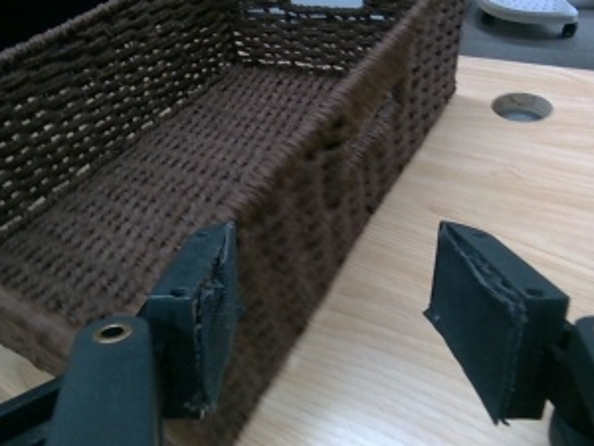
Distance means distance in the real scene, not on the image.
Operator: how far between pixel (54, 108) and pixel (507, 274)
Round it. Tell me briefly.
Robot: My estimate is 36 centimeters.
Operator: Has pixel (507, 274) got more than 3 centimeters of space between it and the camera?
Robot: yep
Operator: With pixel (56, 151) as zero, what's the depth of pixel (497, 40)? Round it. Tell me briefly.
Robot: About 135 centimeters.
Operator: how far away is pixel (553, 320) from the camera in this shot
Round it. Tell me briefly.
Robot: Close to 7 centimeters.
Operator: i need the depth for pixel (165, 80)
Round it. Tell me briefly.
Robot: Close to 41 centimeters.
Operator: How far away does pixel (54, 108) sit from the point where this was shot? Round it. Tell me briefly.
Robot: Roughly 34 centimeters from the viewpoint.
